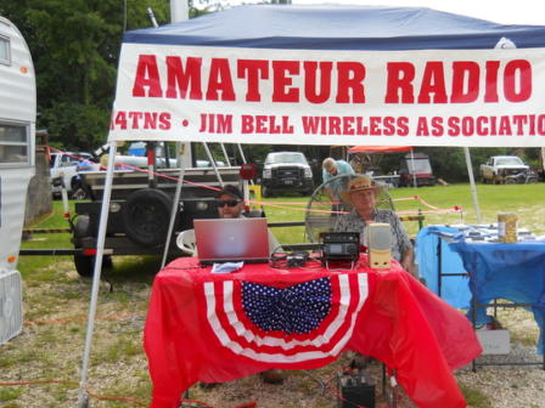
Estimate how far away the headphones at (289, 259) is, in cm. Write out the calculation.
Opposite edges: (269, 260), (309, 259)
True size ≈ 21.3 cm
Apparent size = √((309 − 269)² + (260 − 259)²) = 40 px
Focal length ≈ 650 px
Depth = focal length × true size / apparent size = 650 × 21.3 / 40 = 346.1 cm
